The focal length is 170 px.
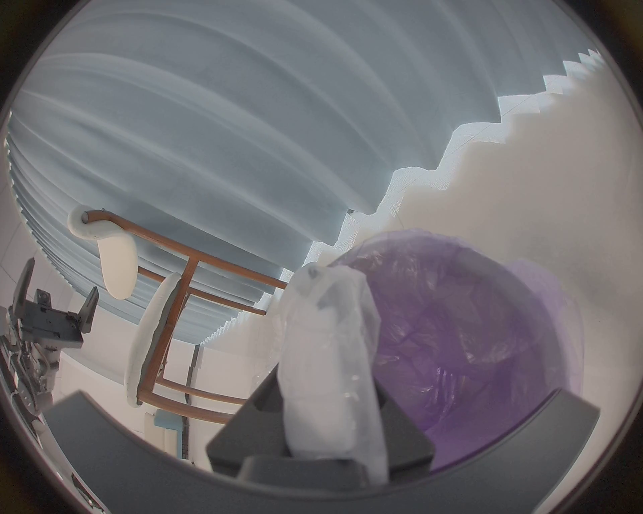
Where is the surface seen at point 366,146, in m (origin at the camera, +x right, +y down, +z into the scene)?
(0.109, -0.266, 0.365)

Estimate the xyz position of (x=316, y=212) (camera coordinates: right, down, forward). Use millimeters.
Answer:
(-12, -128, 484)

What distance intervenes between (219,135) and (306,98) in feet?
0.721

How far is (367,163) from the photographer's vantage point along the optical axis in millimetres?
378

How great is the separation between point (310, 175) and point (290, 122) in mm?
178

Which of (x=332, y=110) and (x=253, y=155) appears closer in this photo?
(x=332, y=110)

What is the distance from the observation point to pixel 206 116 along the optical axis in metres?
0.295

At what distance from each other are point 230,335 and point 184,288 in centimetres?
89.5

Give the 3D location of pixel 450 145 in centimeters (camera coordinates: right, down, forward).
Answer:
(33.0, -28.4, 32.4)

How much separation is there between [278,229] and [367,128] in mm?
414

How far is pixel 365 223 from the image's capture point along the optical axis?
513 millimetres

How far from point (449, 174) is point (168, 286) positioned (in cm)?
72.0

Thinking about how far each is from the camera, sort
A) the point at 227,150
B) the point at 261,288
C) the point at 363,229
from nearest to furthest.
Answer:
the point at 227,150
the point at 363,229
the point at 261,288

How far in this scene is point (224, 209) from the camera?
0.490 m

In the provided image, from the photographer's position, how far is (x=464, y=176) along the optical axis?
29.2cm

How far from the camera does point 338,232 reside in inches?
20.94

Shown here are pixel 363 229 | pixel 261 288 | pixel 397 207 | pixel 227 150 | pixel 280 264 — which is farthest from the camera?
pixel 261 288

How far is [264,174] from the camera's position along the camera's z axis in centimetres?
39.5

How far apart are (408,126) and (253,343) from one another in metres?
1.035

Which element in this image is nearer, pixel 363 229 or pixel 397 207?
pixel 397 207

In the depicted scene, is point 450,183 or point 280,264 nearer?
point 450,183

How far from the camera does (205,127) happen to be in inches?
11.90

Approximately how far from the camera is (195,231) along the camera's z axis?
1.740ft
